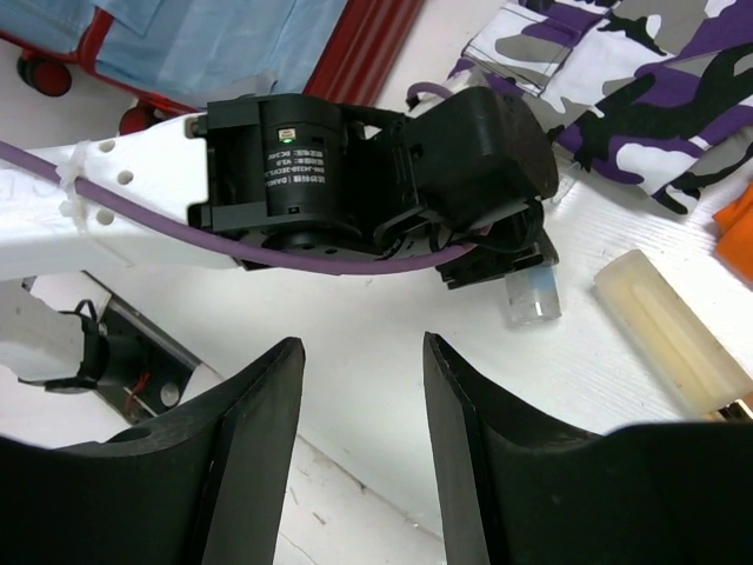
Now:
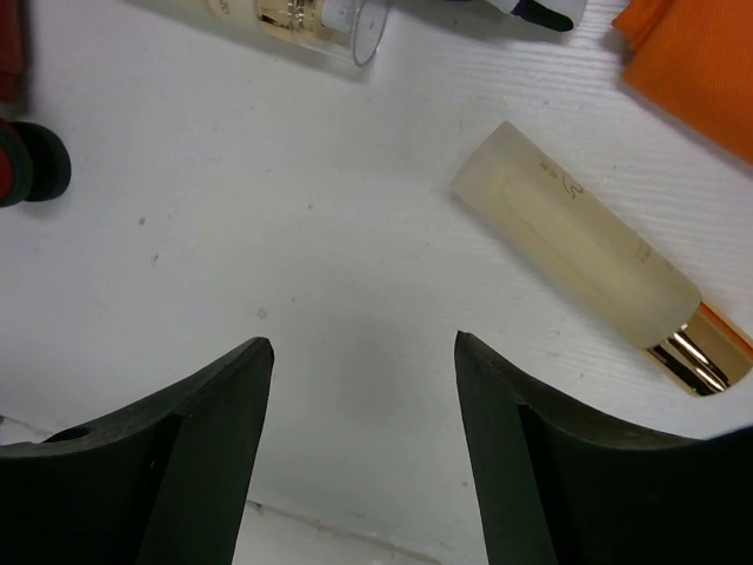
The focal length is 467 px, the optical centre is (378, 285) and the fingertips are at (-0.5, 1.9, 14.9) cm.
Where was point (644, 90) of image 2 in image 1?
[727, 257]
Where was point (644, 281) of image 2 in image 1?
[714, 364]
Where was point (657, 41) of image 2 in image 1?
[737, 229]
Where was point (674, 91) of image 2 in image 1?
[747, 260]
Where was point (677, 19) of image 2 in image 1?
[750, 218]
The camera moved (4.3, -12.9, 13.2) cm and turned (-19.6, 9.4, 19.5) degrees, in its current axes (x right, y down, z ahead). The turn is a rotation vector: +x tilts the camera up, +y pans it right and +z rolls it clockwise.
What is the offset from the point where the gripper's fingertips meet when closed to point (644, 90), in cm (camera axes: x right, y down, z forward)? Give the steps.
Same point in image 1: (727, 257)
Lens distortion: small
Without the rotation = (727, 257) rotated by (19.6, -9.4, -19.5) degrees = (598, -8)
Disparity in y = -8 - 90 = -98 px
Pixels from centre = -8 - 285 = -293 px
Depth = (focal length * move down - pixels from centre * move ahead) / disparity = (467 * (-12.9) - (-293) * 13.2) / (-98) = (-6024.3 - (-3867.6)) / (-98) = -2156.7 / (-98) = 22.0 cm
Right of the camera ≈ 12.7 cm
Down from the camera ≈ -9.3 cm
Offset = (right, down, depth) - fingertips = (12.7, -9.3, 22.0) - (-0.5, 1.9, 14.9) = (13.2, -11.2, 7.1) cm
Would the fingertips close on that exact spot? no
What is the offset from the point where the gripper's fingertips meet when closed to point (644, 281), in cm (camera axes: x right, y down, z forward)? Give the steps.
Same point in image 1: (714, 364)
Lens distortion: small
Without the rotation = (714, 364) rotated by (19.6, -9.4, -19.5) degrees = (600, 107)
Disparity in y = 107 - 281 = -174 px
Pixels from centre = 107 - 285 = -178 px
Depth = (focal length * move down - pixels from centre * move ahead) / disparity = (467 * (-12.9) - (-178) * 13.2) / (-174) = (-6024.3 - (-2349.6)) / (-174) = -3674.7 / (-174) = 21.1 cm
Right of the camera = (x - centre x) * depth / focal length = (644 - 378) * 21.1 / 467 = 12.0 cm
Down from the camera = (y - centre y) * depth / focal length = (281 - 285) * 21.1 / 467 = -0.2 cm
Offset = (right, down, depth) - fingertips = (12.0, -0.2, 21.1) - (-0.5, 1.9, 14.9) = (12.5, -2.1, 6.2) cm
Would the fingertips close on that exact spot? no
